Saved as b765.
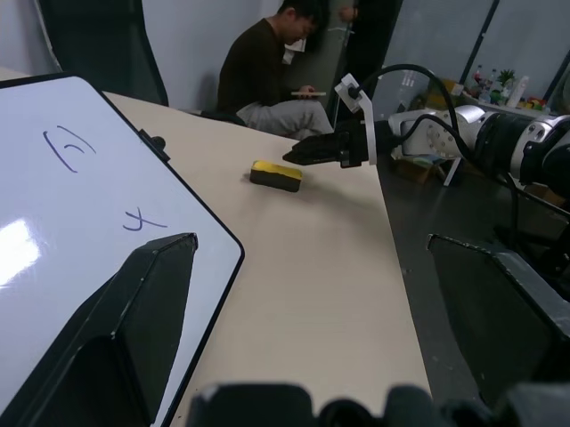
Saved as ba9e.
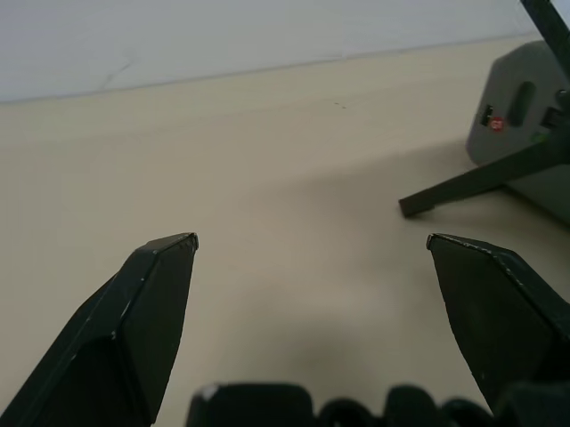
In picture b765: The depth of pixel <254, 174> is 45.8 cm.
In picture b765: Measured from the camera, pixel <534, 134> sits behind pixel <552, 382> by 28.6 cm.
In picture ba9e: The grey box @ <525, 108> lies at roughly 18.5 cm from the camera.
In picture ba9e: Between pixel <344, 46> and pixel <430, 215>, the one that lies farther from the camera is pixel <344, 46>.
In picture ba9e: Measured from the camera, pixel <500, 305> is 7.1 cm away.
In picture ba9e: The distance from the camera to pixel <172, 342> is 7.9 cm.
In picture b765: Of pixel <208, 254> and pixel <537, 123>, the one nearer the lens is pixel <208, 254>.
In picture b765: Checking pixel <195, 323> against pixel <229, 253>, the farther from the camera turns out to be pixel <229, 253>.
